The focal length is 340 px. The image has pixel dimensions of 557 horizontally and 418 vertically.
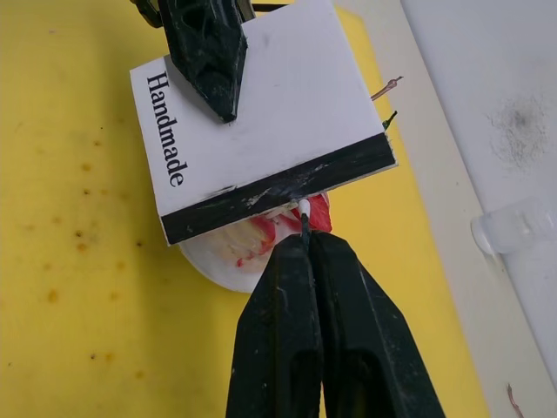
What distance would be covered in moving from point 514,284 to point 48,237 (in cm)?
67.6

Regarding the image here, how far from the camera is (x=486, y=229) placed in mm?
568

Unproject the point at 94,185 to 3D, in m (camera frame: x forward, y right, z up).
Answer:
(0.208, -0.112, 0.014)

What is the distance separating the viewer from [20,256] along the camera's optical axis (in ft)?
0.570

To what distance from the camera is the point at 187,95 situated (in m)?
0.137

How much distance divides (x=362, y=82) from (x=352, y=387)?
0.107m

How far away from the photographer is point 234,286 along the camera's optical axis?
9.05 inches

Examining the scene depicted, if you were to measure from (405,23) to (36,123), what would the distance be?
735 mm

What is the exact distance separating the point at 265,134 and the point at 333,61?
0.040m

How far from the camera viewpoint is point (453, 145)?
63.6 centimetres

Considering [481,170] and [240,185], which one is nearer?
[240,185]

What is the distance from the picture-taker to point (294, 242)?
8.5 centimetres

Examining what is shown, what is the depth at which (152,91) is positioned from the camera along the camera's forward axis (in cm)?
14.2

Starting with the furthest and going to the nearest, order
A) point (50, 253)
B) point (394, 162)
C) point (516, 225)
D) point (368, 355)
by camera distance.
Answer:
1. point (516, 225)
2. point (50, 253)
3. point (394, 162)
4. point (368, 355)

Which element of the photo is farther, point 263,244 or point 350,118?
point 263,244

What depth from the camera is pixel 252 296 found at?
72 mm

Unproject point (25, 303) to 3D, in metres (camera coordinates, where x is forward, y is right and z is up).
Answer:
(0.168, -0.125, -0.048)

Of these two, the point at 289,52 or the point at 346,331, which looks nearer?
the point at 346,331

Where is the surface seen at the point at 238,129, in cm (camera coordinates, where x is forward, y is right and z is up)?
(13.1, -1.5, 3.0)

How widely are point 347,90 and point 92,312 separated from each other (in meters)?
0.170

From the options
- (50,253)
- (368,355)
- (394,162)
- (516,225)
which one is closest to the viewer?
(368,355)

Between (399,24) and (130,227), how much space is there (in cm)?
69.9

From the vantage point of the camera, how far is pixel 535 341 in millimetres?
556
